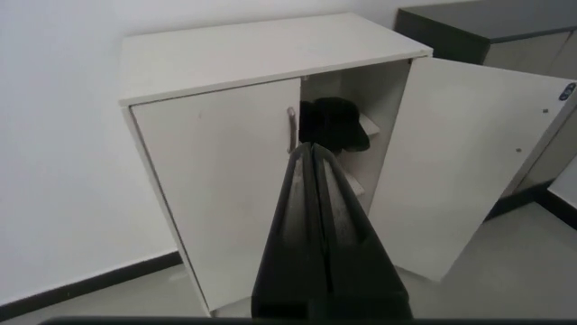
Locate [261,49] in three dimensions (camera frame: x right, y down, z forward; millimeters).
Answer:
(-48, -219, 552)

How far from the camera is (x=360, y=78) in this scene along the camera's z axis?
0.805 m

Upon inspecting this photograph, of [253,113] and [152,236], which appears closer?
[253,113]

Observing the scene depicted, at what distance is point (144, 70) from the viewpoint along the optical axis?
475 millimetres

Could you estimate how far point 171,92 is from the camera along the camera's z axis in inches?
16.56

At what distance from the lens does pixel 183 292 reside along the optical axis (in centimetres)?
107.0

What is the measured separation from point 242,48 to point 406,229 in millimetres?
673

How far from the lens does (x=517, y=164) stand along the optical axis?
2.056 ft

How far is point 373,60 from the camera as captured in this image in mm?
530

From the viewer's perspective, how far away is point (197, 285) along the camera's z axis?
0.714 m

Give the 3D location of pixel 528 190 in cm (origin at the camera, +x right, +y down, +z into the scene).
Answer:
(112.4, 10.9, 137.5)

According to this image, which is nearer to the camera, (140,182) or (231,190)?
(231,190)

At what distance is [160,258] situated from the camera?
1.084 m

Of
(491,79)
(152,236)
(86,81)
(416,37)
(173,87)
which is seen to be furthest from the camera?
(152,236)

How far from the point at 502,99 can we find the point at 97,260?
1214 mm

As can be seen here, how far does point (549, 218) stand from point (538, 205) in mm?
75

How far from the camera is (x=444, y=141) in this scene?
2.175 feet

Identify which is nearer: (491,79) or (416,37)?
(491,79)

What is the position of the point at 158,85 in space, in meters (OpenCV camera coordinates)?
(-0.188, -0.118, 0.431)

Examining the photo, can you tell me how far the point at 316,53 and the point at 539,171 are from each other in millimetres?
1234

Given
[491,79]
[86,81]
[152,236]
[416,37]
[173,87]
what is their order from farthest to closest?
[152,236] → [416,37] → [86,81] → [491,79] → [173,87]

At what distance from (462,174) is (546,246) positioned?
1011 mm

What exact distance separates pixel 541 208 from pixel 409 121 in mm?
1266
